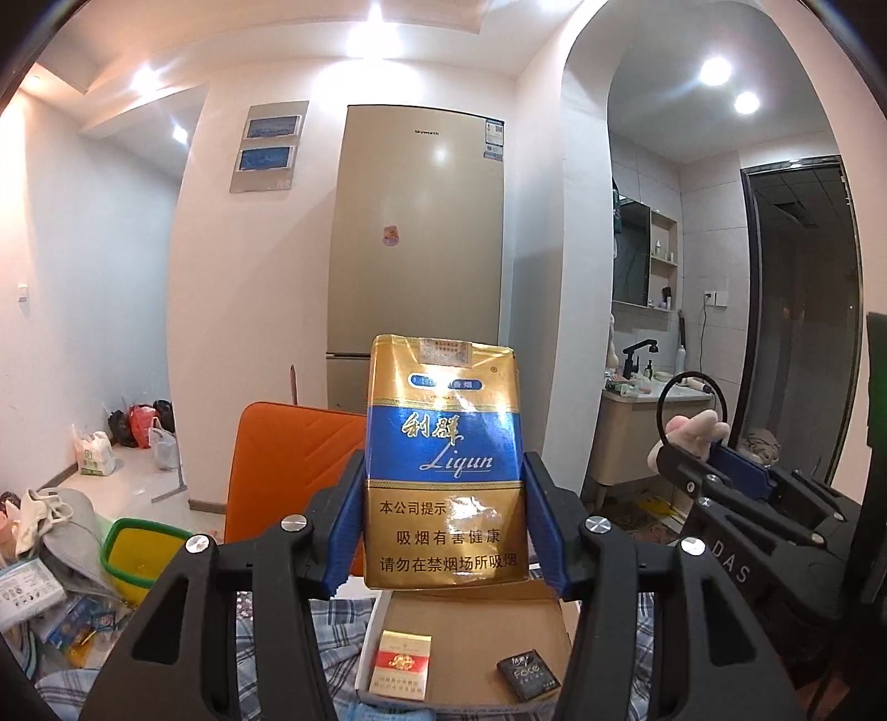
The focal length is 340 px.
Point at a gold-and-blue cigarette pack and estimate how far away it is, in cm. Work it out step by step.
Position in the image: (443, 460)
Edges: (365, 462), (522, 459)
Apparent size = √((522 - 365)² + (462 - 459)²) = 157 px
Physical size ≈ 5.0 cm
Depth = focal length × physical size / apparent size = 340 × 5.0 / 157 = 10.8 cm
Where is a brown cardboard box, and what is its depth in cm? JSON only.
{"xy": [472, 626], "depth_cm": 32.7}
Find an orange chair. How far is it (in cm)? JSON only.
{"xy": [293, 472], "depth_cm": 59.1}
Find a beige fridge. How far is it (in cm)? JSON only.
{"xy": [419, 233], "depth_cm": 92.9}
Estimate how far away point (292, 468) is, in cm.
59.1
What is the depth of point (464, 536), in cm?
9.4
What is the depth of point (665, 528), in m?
1.50
